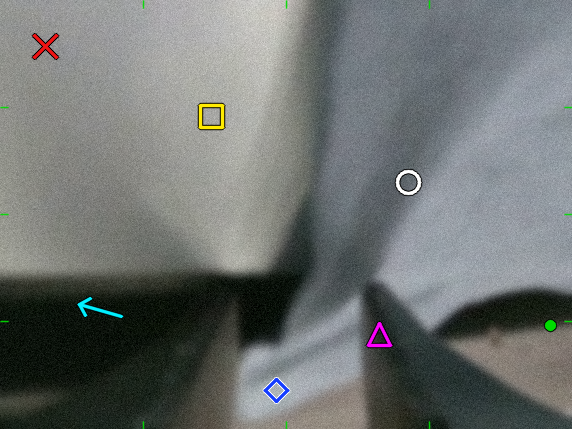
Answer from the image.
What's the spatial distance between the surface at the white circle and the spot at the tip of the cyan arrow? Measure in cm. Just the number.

8

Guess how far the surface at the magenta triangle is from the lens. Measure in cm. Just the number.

11

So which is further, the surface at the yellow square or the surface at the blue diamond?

surface at the blue diamond

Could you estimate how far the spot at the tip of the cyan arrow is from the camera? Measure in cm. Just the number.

15

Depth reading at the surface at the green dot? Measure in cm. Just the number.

25

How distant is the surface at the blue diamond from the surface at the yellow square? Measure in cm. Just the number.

10

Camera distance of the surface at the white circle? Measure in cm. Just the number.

12

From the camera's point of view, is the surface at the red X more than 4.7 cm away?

yes

